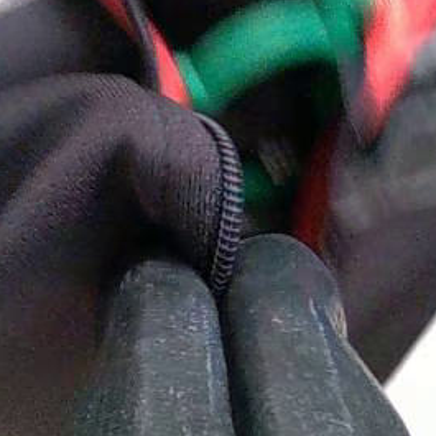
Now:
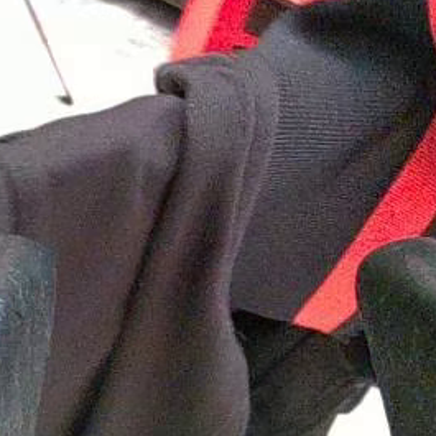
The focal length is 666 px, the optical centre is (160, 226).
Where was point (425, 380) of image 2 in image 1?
on the gripper
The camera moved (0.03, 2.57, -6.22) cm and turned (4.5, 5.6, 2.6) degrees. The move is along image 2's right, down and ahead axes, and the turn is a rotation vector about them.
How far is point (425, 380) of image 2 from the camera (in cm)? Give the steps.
Match in image 1: it moves with the camera, so can't triangulate
Depth ≈ 7.9 cm
